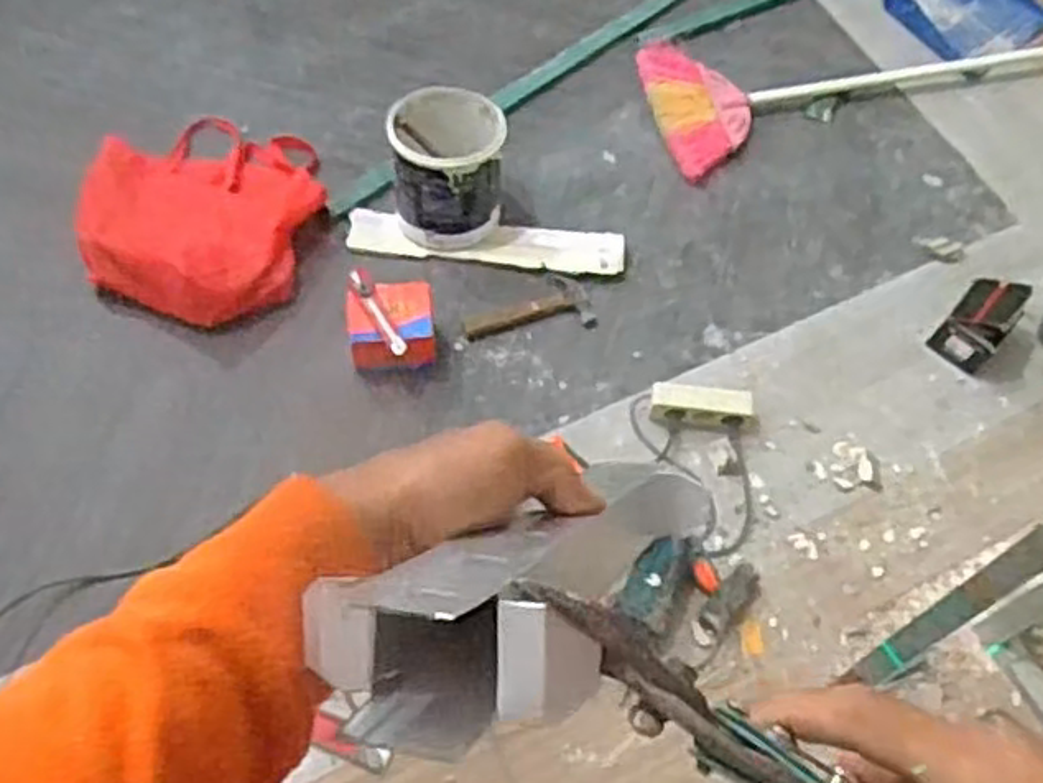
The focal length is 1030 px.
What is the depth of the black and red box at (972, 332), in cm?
166.8
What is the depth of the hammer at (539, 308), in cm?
165.7
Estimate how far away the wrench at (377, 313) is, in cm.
153.8
